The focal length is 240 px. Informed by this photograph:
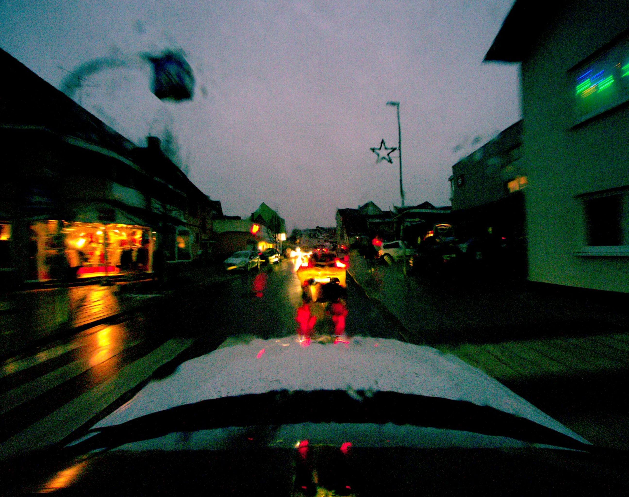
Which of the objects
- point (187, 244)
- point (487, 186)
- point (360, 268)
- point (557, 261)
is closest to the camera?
point (557, 261)

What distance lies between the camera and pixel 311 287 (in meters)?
7.68

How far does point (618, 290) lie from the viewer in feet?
14.6

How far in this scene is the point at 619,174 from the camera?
14.4ft

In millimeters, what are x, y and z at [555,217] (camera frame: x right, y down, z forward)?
(5565, -677, 5526)

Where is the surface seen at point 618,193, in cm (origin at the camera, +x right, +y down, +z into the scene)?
(570, -100, 447)

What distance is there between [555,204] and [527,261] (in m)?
1.51

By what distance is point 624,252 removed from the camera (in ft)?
14.4

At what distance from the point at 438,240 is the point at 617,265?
5716mm

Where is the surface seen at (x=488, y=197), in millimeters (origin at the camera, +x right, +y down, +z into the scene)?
(17530, -5040, 24392)

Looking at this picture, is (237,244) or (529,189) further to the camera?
(237,244)

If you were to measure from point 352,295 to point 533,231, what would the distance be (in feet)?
16.5

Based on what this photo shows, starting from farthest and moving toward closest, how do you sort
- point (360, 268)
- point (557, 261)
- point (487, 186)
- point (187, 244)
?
point (487, 186) → point (187, 244) → point (360, 268) → point (557, 261)

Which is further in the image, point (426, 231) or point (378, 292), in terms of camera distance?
point (426, 231)

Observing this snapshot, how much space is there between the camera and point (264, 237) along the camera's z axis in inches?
1359

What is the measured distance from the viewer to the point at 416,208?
81.1 ft

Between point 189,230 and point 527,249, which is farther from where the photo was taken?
point 189,230

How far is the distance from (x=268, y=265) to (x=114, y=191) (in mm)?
13155

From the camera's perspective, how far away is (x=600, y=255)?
15.4 feet

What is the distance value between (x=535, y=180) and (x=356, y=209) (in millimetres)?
66118

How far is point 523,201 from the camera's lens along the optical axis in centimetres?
623

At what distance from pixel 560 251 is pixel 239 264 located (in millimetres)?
15275

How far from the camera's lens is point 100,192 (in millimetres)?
11165
